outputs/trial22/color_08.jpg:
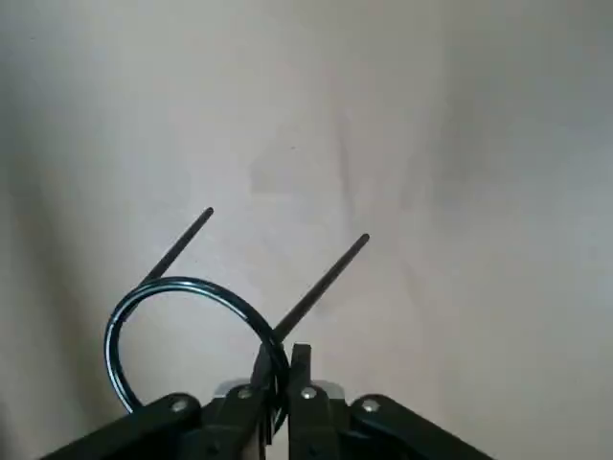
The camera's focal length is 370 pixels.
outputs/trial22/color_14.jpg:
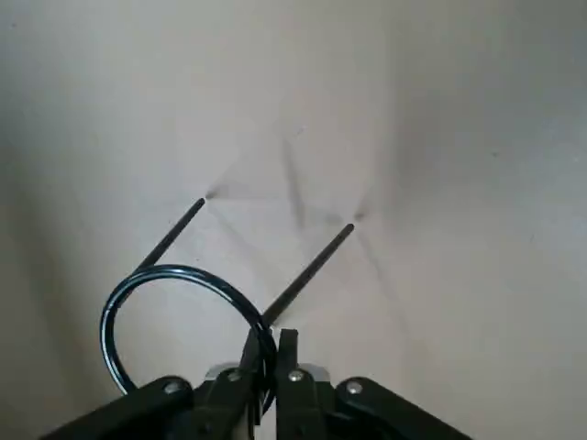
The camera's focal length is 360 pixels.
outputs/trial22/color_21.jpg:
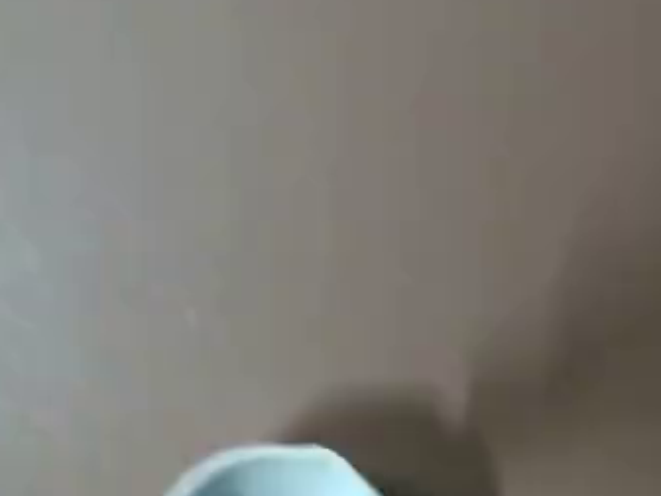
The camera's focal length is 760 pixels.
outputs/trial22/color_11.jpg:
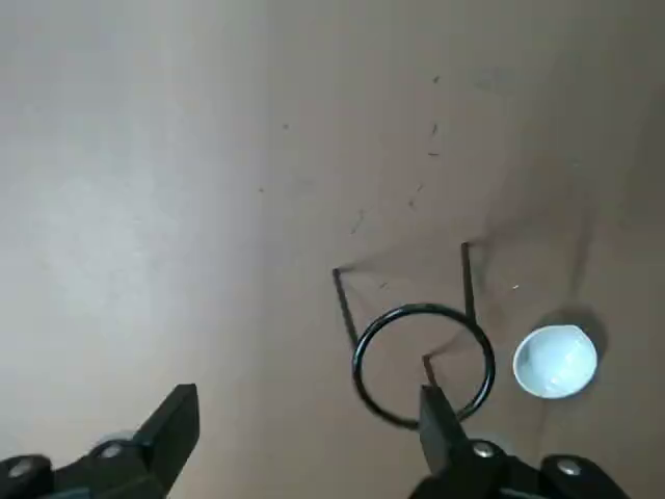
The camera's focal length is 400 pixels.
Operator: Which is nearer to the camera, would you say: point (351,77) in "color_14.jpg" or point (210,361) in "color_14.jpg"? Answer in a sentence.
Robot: Between point (351,77) in "color_14.jpg" and point (210,361) in "color_14.jpg", the lens is nearest to point (351,77) in "color_14.jpg".
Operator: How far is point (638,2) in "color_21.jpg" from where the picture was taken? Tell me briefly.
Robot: Point (638,2) in "color_21.jpg" lies at roughly 7 inches from the camera.
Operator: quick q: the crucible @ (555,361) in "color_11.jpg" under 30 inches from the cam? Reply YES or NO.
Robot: YES
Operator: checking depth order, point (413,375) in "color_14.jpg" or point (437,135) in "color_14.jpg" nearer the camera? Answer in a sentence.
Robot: Between point (413,375) in "color_14.jpg" and point (437,135) in "color_14.jpg", the one closer to the camera is point (437,135) in "color_14.jpg".
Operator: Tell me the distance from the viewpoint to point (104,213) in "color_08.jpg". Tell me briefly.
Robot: Point (104,213) in "color_08.jpg" lies at roughly 13 inches from the camera.
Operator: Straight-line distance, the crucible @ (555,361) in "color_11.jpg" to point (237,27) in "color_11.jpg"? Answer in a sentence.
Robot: The segment joining the crucible @ (555,361) in "color_11.jpg" and point (237,27) in "color_11.jpg" has a length of 15 inches.
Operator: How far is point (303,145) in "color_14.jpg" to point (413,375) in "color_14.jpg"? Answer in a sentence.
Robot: A string stretched from point (303,145) in "color_14.jpg" to point (413,375) in "color_14.jpg" would measure 8 inches.
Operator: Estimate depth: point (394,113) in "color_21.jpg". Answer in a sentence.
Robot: The z-distance from the camera to point (394,113) in "color_21.jpg" is 7 inches.
